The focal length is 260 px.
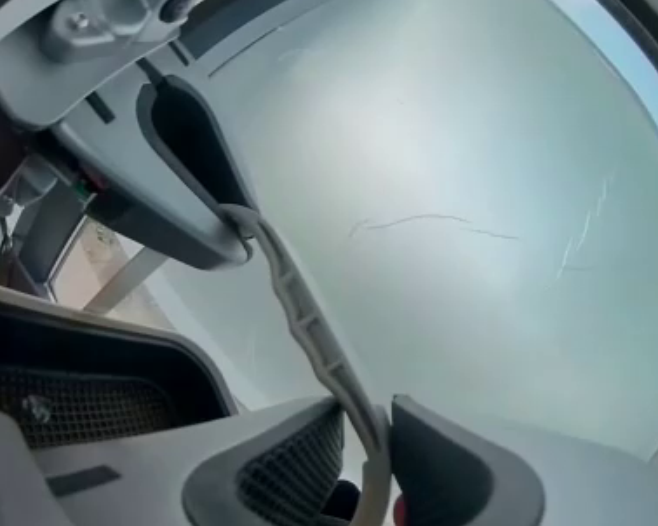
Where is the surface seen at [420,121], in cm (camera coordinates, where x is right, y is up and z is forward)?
(16.1, 26.5, 43.5)

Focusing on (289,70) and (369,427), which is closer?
(369,427)

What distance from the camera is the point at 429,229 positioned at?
42.5cm

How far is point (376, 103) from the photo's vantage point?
44.6cm

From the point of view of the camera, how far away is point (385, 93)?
445mm

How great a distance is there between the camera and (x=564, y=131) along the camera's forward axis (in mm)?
395

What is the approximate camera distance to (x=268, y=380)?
17.81 inches

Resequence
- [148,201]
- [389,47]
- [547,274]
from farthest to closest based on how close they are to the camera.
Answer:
[389,47] → [547,274] → [148,201]

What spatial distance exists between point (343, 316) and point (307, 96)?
1.361ft

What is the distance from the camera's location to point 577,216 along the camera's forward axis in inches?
15.23

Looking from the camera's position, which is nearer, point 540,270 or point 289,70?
point 540,270

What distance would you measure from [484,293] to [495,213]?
0.485 feet

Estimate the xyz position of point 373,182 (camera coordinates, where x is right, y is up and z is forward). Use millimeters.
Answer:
(74, 141, 440)

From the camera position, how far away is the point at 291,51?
0.475m

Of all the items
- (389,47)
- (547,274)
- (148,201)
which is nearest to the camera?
(148,201)

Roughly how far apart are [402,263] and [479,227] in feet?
0.509

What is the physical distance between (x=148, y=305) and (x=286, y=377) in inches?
12.63

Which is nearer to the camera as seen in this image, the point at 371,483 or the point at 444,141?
the point at 371,483

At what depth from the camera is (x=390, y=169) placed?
1.436 ft

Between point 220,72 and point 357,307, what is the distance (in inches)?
22.44

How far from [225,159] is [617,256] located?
71.2 cm

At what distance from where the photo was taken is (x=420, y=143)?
1.420 ft

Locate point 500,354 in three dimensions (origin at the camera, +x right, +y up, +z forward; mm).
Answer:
(309, -168, 400)
